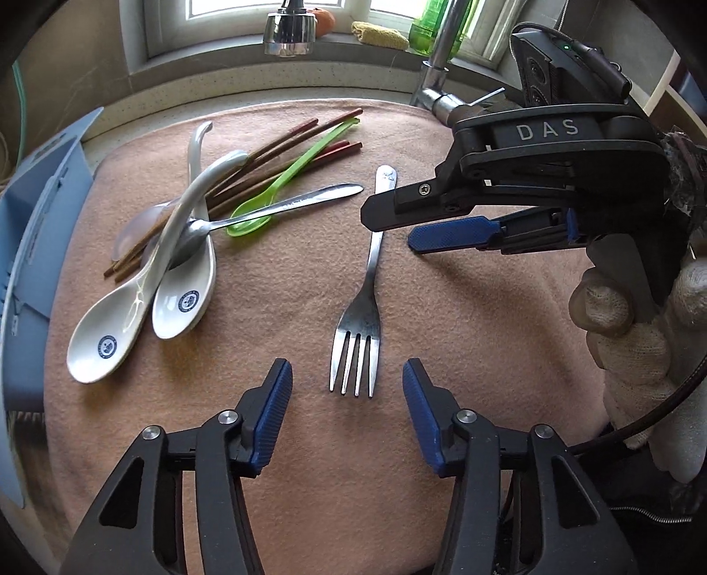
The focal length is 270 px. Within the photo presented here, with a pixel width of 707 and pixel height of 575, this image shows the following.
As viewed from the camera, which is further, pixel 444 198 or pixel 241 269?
pixel 241 269

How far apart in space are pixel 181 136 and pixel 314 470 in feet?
0.981

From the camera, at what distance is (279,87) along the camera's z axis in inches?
13.33

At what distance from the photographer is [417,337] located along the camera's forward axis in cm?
14.7

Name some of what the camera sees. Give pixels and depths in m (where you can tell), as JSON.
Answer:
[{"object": "steel fork", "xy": [360, 318], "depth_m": 0.148}, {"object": "pink cloth", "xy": [464, 318], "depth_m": 0.156}, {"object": "green plastic spoon", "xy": [278, 182], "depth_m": 0.172}, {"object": "translucent spoon", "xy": [137, 225], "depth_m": 0.147}, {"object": "steel spoon", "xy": [274, 208], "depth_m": 0.165}, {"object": "blue drainer basket", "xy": [35, 230]}]

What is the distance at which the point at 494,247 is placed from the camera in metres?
0.150

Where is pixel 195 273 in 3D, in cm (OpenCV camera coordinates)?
(-8.7, -1.2, 13.7)

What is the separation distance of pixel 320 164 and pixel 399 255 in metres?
0.099

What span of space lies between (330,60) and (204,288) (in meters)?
0.424

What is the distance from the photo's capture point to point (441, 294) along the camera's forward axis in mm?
162

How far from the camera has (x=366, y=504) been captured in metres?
0.106

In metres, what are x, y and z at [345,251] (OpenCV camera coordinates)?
(-0.002, -0.026, 0.166)

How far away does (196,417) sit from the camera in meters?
0.111

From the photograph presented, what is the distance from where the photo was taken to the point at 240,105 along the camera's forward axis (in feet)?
0.999

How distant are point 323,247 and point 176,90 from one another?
400 millimetres

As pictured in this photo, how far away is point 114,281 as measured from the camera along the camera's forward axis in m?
0.132

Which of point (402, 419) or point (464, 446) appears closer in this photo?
point (464, 446)

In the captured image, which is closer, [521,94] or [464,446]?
[464,446]
